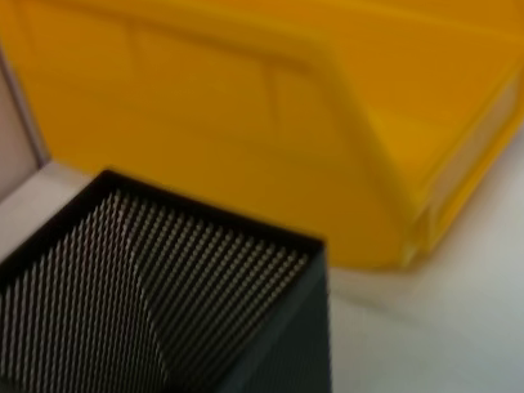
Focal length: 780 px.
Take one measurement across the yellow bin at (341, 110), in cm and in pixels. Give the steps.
Real size ~ 22.5 cm
Edge pixels: (37, 123), (520, 123)
Size in the image = 520 - 37 = 483 px
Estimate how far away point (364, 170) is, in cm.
27.6
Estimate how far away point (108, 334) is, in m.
0.25
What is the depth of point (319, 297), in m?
0.20
